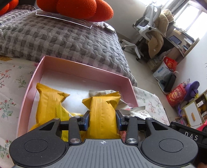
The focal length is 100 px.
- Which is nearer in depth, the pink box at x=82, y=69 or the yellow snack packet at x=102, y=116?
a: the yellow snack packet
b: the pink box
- a
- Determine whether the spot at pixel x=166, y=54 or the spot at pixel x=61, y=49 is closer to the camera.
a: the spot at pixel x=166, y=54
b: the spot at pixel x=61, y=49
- b
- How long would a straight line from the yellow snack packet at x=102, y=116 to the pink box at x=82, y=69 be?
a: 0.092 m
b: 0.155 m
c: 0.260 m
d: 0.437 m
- b
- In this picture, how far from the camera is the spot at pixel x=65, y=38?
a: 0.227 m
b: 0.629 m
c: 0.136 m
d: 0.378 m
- a
